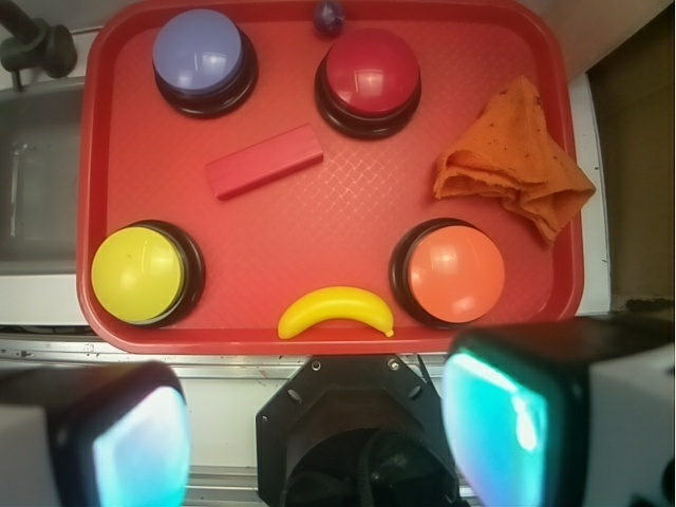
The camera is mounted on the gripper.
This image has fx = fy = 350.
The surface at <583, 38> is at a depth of 0.270 meters.
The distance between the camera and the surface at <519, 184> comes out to 0.259 meters.
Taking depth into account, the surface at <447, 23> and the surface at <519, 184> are 0.158 meters apart.
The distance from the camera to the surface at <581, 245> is 0.286 meters.
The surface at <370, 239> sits 0.280 meters from the camera.
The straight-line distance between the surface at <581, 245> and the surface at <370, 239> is 0.184 meters.
